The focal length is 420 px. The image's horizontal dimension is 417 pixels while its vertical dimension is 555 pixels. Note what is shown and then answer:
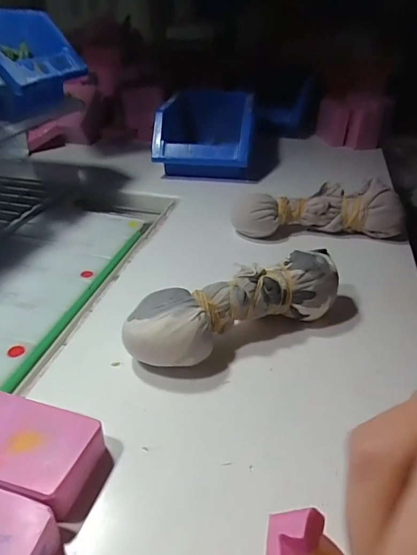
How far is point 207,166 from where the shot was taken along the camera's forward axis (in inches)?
21.38

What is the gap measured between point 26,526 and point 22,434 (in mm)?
48

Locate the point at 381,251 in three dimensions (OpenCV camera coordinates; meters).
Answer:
(0.170, -0.025, 0.415)

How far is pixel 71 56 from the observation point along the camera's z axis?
43.5cm

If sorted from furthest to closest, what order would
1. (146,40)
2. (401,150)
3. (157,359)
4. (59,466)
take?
(146,40) > (401,150) > (157,359) > (59,466)

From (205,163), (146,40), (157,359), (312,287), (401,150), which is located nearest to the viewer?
(157,359)

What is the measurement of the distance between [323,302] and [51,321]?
197mm

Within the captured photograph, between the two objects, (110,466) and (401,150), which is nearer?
(110,466)

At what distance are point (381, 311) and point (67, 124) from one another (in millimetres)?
528

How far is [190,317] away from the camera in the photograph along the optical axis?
262 mm

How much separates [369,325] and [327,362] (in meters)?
0.054

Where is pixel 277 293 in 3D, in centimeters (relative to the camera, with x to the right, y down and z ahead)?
(4.7, 1.1, 28.9)

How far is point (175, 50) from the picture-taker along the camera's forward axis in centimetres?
92.9

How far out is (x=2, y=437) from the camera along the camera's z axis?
0.688 ft

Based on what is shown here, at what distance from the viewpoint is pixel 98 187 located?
21.72 inches

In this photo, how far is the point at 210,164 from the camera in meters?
0.539

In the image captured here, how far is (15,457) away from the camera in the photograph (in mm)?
202

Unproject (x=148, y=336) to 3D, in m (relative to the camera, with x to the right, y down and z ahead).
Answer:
(-0.037, 0.036, 0.257)

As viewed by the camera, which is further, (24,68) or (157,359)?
(24,68)

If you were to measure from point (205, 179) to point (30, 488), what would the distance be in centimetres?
44.4

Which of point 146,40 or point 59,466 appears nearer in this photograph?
point 59,466

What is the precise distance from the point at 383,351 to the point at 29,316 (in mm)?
255

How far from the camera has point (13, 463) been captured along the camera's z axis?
19.9cm
